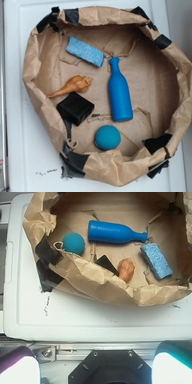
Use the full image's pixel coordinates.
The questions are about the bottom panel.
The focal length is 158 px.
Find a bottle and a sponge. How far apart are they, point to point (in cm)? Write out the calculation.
Bottle: pixel (115, 232), depth ≈ 27.3 cm
Sponge: pixel (156, 261), depth ≈ 27.0 cm
Difference across the image ≈ 8.7 cm
Depth difference = 27.3 − 27.0 = 0.3 cm
Distance = √(difference across the image² + depth difference²) = √(8.7² + 0.3²) = 8.7 cm
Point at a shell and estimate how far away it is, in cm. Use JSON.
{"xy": [126, 270], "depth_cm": 27.1}
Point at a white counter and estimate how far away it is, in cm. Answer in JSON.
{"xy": [109, 315], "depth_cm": 28.5}
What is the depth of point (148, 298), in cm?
19.4
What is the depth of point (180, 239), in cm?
27.8
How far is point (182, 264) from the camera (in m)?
0.277
